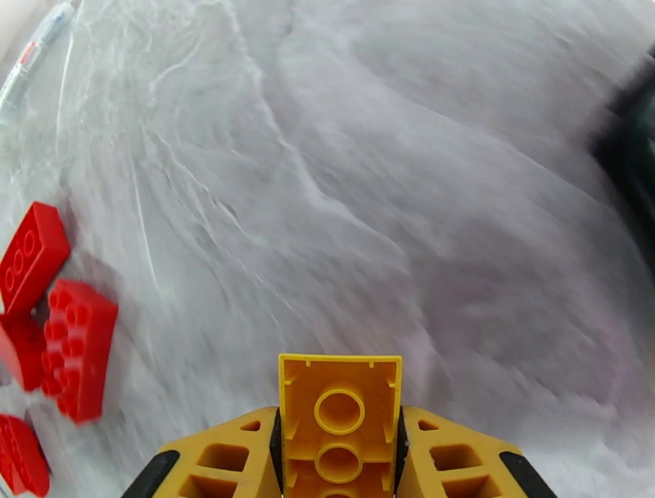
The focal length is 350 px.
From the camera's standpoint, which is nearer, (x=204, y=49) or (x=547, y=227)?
(x=547, y=227)

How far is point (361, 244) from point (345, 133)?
0.141 ft

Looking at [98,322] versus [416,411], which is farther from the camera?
[98,322]

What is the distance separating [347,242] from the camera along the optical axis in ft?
0.40

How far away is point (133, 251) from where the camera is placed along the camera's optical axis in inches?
5.25

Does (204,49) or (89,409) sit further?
(204,49)

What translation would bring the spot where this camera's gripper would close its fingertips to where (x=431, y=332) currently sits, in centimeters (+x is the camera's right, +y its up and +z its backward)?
(3.1, 2.1, -2.6)

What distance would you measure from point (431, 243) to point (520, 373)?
2.39 inches

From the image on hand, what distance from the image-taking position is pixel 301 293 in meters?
0.12

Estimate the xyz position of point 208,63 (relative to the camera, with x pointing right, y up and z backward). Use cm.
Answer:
(-6.2, 9.1, -14.0)

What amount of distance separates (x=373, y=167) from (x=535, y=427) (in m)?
0.12

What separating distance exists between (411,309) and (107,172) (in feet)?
0.51

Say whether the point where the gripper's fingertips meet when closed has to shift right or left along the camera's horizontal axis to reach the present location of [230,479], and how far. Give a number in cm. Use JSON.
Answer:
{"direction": "left", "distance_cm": 2.3}

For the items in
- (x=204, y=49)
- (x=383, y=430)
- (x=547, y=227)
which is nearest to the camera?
(x=383, y=430)

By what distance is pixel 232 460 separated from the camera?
67 mm

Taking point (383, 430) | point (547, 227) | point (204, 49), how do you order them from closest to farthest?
point (383, 430)
point (547, 227)
point (204, 49)

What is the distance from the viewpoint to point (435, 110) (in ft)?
0.41

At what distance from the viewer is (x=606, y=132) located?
0.12 meters

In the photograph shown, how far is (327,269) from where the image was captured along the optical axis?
0.402ft

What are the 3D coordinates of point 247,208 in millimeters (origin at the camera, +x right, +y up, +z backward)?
(-34, 16, -129)

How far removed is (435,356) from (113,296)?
0.458 ft

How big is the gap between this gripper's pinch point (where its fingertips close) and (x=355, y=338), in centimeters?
3.5

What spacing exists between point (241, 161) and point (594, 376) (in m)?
0.17

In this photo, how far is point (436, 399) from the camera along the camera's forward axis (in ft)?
0.37

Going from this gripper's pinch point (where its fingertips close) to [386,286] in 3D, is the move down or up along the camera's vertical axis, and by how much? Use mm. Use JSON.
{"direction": "up", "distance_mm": 37}

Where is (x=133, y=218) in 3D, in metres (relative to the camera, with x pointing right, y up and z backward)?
(-0.091, 0.015, -0.135)

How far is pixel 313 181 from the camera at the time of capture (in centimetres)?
12.7
